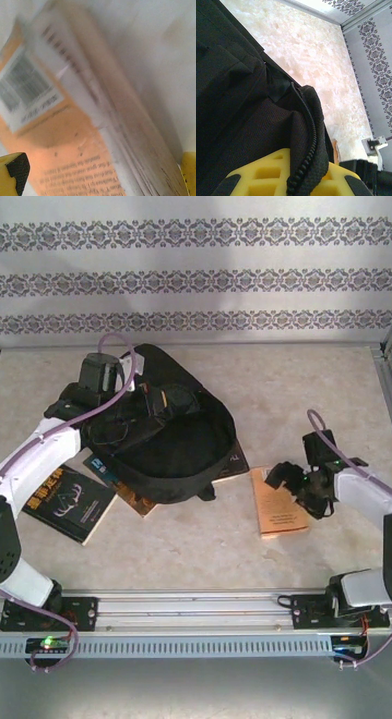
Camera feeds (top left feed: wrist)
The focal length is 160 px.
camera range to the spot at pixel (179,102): 0.08m.
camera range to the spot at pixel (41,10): 0.10m.
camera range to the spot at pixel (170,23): 0.07m.
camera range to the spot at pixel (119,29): 0.08m.
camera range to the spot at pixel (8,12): 0.11m.
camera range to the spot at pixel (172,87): 0.08m.
